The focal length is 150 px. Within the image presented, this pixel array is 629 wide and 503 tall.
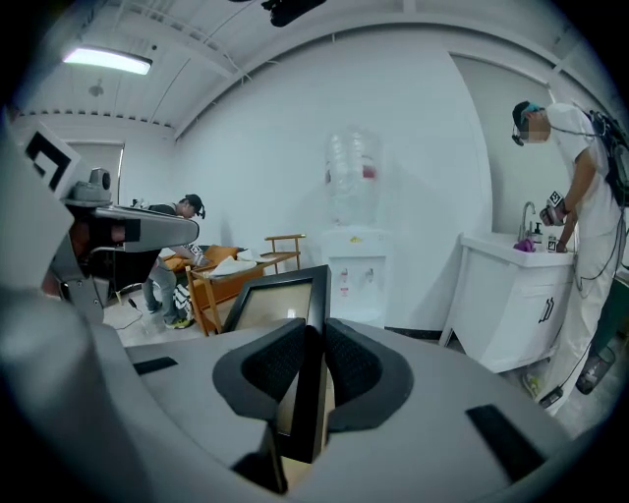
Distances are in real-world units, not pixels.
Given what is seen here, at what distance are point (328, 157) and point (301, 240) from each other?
2.176 ft

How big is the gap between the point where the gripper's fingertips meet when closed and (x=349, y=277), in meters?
0.555

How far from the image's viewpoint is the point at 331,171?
0.633m

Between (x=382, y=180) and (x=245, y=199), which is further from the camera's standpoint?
(x=245, y=199)

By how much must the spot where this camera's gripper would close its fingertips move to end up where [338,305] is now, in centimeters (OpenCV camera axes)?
(11.8, 22.2, 55.3)

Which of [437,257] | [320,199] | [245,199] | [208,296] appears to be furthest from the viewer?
[245,199]

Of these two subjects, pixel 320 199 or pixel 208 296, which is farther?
pixel 320 199

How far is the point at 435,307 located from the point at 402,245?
51.1cm

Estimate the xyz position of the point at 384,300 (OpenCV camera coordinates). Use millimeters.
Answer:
(313, 242, 608)

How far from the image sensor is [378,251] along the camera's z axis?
1.888ft

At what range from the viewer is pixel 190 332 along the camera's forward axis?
100.5cm

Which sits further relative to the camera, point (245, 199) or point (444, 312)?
point (245, 199)

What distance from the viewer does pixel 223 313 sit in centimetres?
64.5

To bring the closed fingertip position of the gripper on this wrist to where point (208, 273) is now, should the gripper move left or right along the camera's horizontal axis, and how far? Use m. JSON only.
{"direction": "left", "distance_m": 0.422}

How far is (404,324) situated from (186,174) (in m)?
3.478

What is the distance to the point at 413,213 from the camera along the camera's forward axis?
2.658 feet

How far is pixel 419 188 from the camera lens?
77.1 centimetres

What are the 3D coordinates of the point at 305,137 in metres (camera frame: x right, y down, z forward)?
(-0.075, -0.857, 1.016)

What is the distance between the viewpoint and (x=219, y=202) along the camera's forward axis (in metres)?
1.539

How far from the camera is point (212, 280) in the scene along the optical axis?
51.8 cm

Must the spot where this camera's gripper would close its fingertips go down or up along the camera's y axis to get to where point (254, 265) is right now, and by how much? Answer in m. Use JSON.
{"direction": "down", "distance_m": 0.048}

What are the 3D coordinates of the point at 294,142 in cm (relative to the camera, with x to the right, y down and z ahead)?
(-16.5, -83.5, 106.0)

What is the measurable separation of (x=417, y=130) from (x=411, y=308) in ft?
3.934

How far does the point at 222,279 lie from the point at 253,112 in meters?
1.691

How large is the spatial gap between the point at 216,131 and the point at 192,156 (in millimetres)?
766

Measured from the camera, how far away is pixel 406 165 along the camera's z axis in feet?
2.554

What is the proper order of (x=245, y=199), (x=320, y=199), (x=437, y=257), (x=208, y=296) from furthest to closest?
(x=245, y=199)
(x=320, y=199)
(x=437, y=257)
(x=208, y=296)
